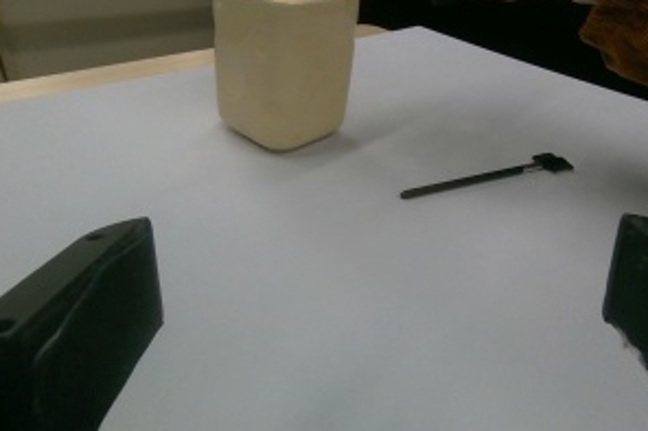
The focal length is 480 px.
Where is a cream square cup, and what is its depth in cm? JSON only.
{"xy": [285, 33], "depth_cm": 30.0}
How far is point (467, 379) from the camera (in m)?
0.211
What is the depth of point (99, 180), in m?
0.306
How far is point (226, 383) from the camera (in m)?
0.197
